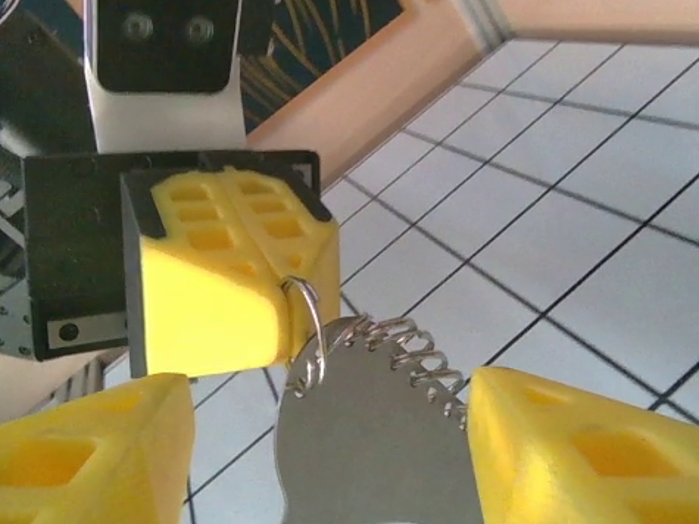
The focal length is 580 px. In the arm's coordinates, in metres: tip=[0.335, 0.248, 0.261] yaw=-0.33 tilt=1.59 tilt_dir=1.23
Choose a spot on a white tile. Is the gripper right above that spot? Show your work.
White tile: pixel (558, 242)
Going straight down, the gripper lands: below the image
Offset right in the image ≈ 0.068 m
Offset up in the image ≈ 0.320 m
Image right, in the arm's axes = (cos(yaw), sin(yaw)) = (cos(-0.33), sin(-0.33)) = (0.946, -0.324)
Image up, in the arm's axes = (-sin(yaw), cos(yaw)) = (0.324, 0.946)
Move = offset right × image right + offset up × image up = 0.068 × (0.946, -0.324) + 0.320 × (0.324, 0.946) = (0.168, 0.281) m
Target = tip + move = (0.335, 0.248) + (0.168, 0.281) = (0.503, 0.529) m
Length of the move = √(0.168² + 0.281²) = 0.327 m
Lined up (within 0.02 m)? 0.327 ≥ 0.02, so no
